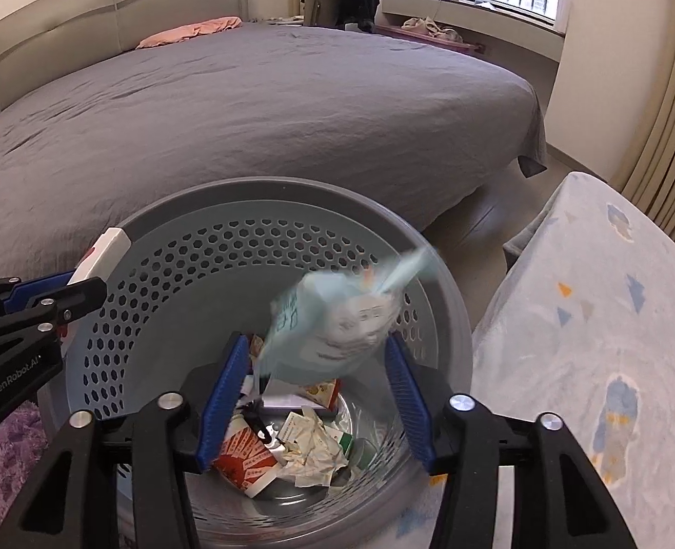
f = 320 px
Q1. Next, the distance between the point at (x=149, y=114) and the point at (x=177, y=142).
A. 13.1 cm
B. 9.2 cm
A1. A

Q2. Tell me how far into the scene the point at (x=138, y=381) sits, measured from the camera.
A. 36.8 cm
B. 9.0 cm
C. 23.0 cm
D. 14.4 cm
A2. C

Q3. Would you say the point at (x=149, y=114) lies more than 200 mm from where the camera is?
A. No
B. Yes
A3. B

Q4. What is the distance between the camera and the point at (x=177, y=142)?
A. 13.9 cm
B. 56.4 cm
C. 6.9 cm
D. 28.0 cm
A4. D

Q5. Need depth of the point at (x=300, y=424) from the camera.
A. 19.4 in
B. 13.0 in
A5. B

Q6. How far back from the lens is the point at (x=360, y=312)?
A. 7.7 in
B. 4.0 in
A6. B

